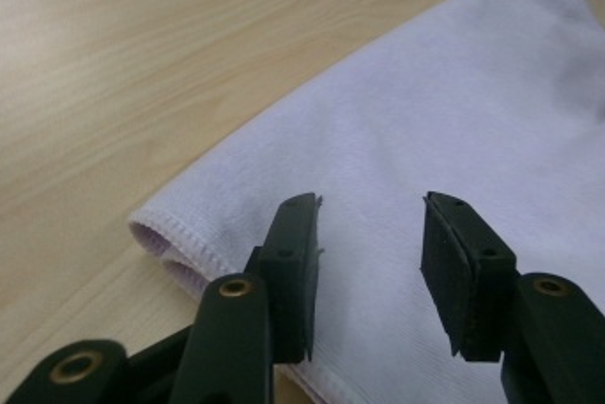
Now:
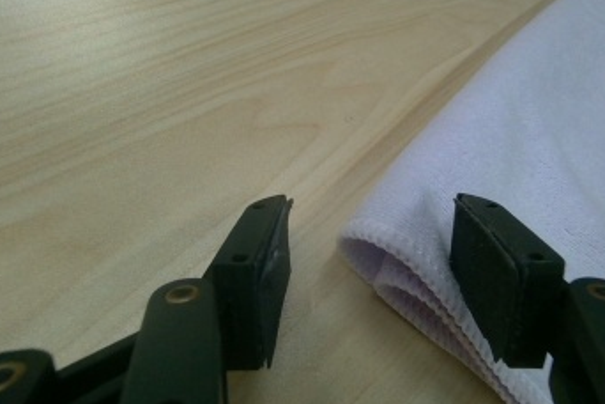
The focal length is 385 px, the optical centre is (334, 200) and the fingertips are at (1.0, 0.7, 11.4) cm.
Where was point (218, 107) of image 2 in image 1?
[113, 154]
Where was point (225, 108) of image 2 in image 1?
[120, 155]
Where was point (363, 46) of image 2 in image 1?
[252, 78]
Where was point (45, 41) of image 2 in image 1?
out of view
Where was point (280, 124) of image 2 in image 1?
[172, 161]
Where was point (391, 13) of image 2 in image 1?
[280, 43]
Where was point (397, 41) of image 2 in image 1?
[284, 68]
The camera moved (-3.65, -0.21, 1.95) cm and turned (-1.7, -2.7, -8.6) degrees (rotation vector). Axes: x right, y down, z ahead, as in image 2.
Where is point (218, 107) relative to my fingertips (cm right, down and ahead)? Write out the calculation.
In image 1: (113, 154)
Lens distortion: small
With the camera's turn undone = (113, 154) rotated by (1.7, 2.7, 8.6) degrees = (145, 113)
Disparity in x = 145 - 218 = -73 px
Pixels from centre = 145 - 334 = -189 px
Depth = (focal length * move right - pixels from centre * move ahead) / disparity = (385 * (-3.65) - (-189) * 1.95) / (-73) = (-1405.25 - (-368.55)) / (-73) = -1036.7 / (-73) = 14.2 cm
Right of the camera = (x - centre x) * depth / focal length = (218 - 334) * 14.2 / 385 = -4.3 cm
Down from the camera = (y - centre y) * depth / focal length = (107 - 200) * 14.2 / 385 = -3.4 cm
Offset = (right, down, depth) - fingertips = (-4.3, -3.4, 14.2) - (1.0, 0.7, 11.4) = (-5.3, -4.1, 2.8) cm
Between the fingers? no
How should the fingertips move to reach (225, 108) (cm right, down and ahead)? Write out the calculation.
In image 1: (120, 155)
Lens distortion: small
With the camera's turn undone = (120, 155) rotated by (1.7, 2.7, 8.6) degrees = (152, 115)
Disparity in x = 152 - 225 = -73 px
Pixels from centre = 152 - 334 = -182 px
Depth = (focal length * move right - pixels from centre * move ahead) / disparity = (385 * (-3.65) - (-182) * 1.95) / (-73) = (-1405.25 - (-354.9)) / (-73) = -1050.35 / (-73) = 14.4 cm
Right of the camera = (x - centre x) * depth / focal length = (225 - 334) * 14.4 / 385 = -4.1 cm
Down from the camera = (y - centre y) * depth / focal length = (108 - 200) * 14.4 / 385 = -3.4 cm
Offset = (right, down, depth) - fingertips = (-4.1, -3.4, 14.4) - (1.0, 0.7, 11.4) = (-5.1, -4.1, 3.0) cm
Between the fingers? no
